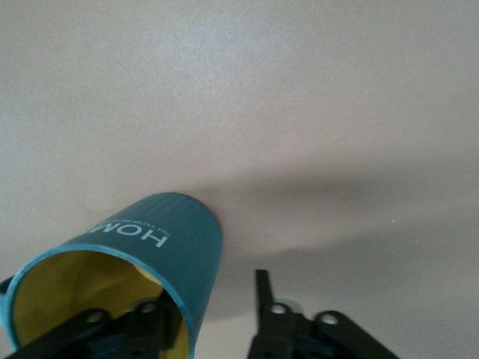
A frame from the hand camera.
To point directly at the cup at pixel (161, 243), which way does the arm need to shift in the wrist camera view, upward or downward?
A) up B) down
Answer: A
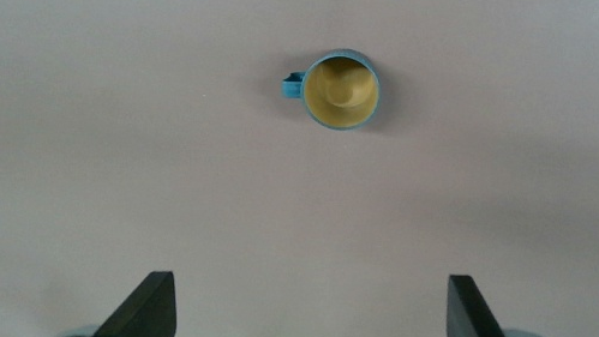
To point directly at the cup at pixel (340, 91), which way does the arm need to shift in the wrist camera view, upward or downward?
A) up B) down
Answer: A
